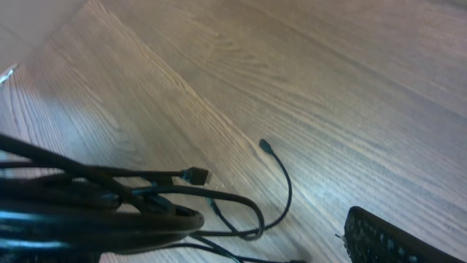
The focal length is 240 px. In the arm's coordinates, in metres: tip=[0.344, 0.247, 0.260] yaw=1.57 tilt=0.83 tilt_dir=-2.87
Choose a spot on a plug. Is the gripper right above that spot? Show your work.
Plug: at (197, 175)
Where the gripper would land: (284, 219)
Offset right in the picture ≈ -0.138 m
Offset up in the picture ≈ 0.068 m
Picture right, in the arm's axes = (cos(yaw), sin(yaw)) = (cos(1.57), sin(1.57)) = (0.001, 1.000)
Picture up, in the arm's axes = (-sin(yaw), cos(yaw)) = (-1.000, 0.001)
Move = offset right × picture right + offset up × picture up = -0.138 × (0.001, 1.000) + 0.068 × (-1.000, 0.001) = (-0.068, -0.138) m
Goal = tip + move = (0.344, 0.247) + (-0.068, -0.138) = (0.276, 0.109) m
Length of the move = √((-0.068)² + (-0.138)²) = 0.154 m
Lined up (within 0.02 m)? 0.154 ≥ 0.02, so no
